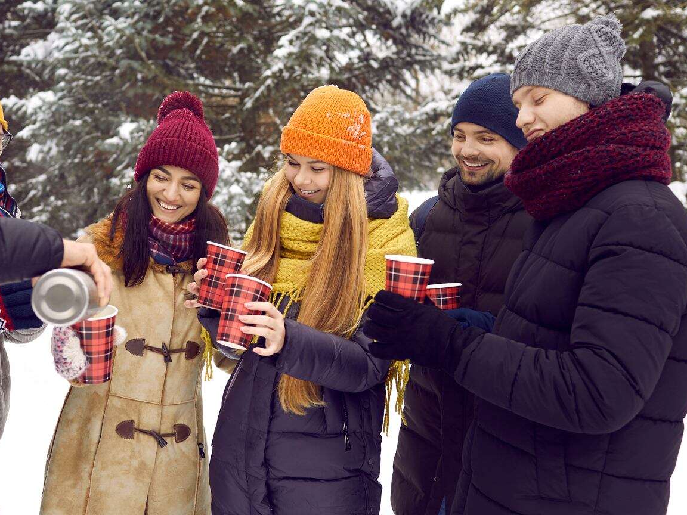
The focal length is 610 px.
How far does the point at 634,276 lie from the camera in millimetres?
1471

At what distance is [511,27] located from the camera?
962 cm

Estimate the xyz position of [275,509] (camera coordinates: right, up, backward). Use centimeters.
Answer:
(-25, -91, -221)

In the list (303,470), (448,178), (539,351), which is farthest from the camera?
(448,178)

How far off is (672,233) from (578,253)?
0.21 meters

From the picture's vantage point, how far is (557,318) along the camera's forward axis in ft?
5.42

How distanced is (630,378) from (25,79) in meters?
13.2

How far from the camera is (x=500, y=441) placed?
5.85 feet

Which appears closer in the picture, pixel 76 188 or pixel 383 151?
pixel 383 151

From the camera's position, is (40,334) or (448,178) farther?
(448,178)

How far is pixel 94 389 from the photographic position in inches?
93.1

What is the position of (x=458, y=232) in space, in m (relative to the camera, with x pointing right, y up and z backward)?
(0.49, 0.11, -2.69)

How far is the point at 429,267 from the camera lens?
1.94 metres

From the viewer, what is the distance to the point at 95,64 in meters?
8.65

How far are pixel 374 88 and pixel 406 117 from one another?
1059mm

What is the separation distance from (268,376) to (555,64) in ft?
4.58

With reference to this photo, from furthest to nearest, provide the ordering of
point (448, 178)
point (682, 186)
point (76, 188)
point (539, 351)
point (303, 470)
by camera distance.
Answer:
point (76, 188)
point (682, 186)
point (448, 178)
point (303, 470)
point (539, 351)

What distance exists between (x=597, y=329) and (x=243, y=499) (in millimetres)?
1402

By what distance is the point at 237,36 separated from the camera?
860 centimetres

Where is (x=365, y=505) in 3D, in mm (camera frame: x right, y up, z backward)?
(77, -900, -2237)

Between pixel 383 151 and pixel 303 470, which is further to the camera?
pixel 383 151

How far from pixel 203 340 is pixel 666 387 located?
1639mm

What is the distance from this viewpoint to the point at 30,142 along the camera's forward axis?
12071 mm
